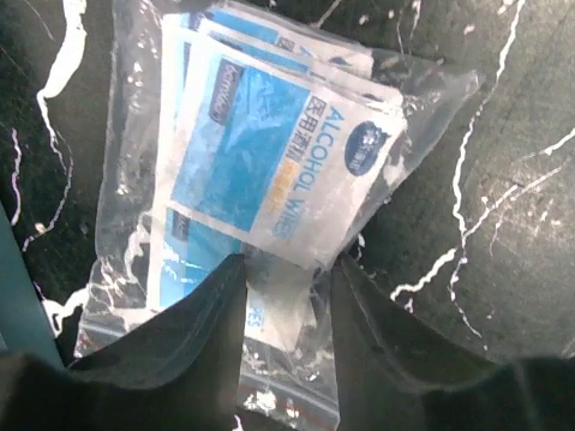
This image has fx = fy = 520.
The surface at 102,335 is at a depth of 18 centimeters.
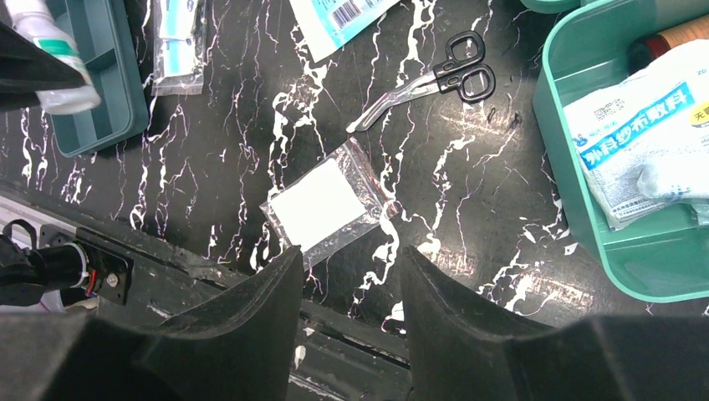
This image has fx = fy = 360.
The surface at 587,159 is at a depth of 26 centimeters.
